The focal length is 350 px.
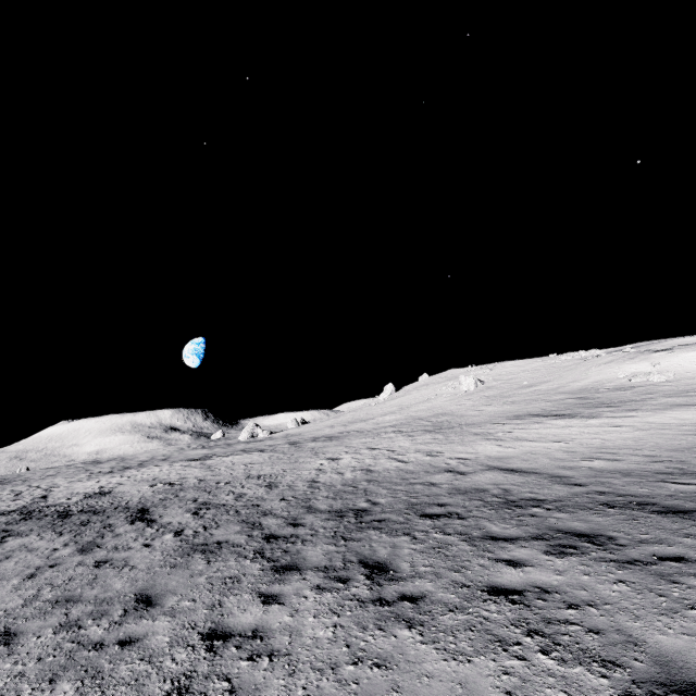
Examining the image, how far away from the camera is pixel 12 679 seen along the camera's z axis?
443 cm

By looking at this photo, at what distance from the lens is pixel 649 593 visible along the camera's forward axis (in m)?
4.62

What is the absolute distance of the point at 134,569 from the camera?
7824mm

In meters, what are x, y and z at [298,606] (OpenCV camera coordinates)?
(-0.76, 3.99, 5.37)

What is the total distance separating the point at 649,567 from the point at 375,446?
1962 centimetres

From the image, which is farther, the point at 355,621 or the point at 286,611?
the point at 286,611

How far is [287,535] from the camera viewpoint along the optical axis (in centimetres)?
891

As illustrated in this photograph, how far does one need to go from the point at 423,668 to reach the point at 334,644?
117 cm

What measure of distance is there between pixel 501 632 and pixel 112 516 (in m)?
15.5

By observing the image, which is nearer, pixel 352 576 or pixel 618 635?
pixel 618 635

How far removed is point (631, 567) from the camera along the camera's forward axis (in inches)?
210

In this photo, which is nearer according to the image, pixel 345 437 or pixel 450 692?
pixel 450 692

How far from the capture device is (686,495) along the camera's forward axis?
8.31 meters

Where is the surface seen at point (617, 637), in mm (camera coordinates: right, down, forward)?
(2996, 3226, 3873)

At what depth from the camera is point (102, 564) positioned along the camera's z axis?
836cm

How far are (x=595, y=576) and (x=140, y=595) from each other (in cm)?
771

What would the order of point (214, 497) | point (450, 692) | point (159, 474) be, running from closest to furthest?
point (450, 692), point (214, 497), point (159, 474)

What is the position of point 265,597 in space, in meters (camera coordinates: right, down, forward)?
(-1.36, 4.14, 5.77)

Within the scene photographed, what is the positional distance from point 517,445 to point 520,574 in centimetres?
1345

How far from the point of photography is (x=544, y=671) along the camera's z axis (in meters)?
3.52

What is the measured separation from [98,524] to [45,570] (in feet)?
16.0

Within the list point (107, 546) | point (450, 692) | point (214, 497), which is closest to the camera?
point (450, 692)

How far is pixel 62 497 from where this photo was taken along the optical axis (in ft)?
71.2
